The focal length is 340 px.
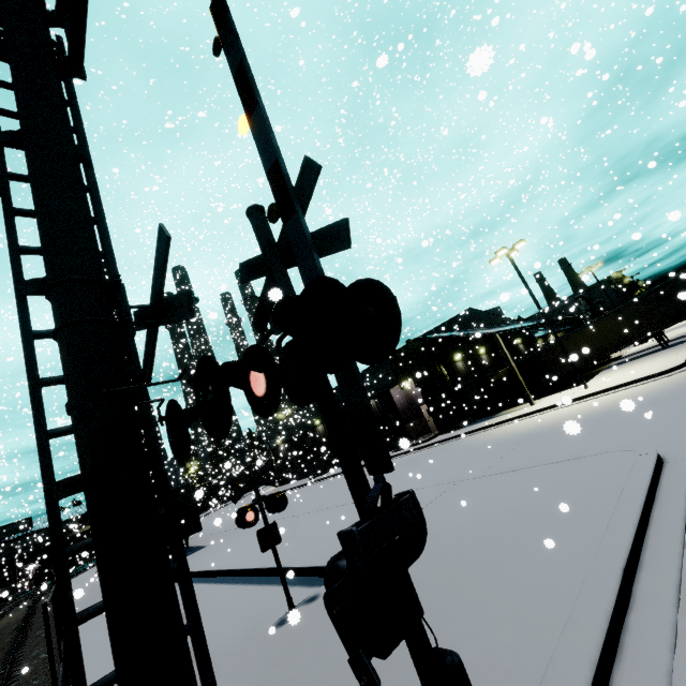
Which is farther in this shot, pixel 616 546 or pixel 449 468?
pixel 449 468

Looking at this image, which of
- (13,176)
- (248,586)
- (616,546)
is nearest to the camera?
(13,176)

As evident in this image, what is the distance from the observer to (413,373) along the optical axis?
2928 centimetres

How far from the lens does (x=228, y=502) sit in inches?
2496

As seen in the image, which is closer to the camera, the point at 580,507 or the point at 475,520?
the point at 580,507

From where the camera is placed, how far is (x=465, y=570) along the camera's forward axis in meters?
5.40

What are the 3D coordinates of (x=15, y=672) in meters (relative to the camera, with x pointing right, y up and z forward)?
(-9.41, -9.47, 9.85)

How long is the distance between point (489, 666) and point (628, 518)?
3158 millimetres

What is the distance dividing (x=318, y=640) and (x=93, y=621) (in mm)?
13816

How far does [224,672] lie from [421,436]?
27.3m

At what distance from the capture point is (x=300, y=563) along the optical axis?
922cm

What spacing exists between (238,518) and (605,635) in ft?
19.2

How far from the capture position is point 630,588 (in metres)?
3.92

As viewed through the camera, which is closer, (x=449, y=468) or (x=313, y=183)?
(x=313, y=183)

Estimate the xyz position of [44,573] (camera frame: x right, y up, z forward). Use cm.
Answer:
(-3644, -2820, 4188)

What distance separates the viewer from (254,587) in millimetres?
10391

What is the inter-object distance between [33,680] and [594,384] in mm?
26846

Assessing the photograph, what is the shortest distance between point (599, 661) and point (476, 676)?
110 centimetres

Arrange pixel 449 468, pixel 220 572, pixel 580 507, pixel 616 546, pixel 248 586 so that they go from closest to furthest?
pixel 616 546, pixel 580 507, pixel 248 586, pixel 220 572, pixel 449 468

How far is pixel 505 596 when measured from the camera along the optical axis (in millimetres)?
4375

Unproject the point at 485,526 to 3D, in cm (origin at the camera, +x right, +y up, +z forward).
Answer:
(279, -361, 674)

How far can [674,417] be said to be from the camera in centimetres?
956

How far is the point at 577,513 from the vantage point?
18.9 ft
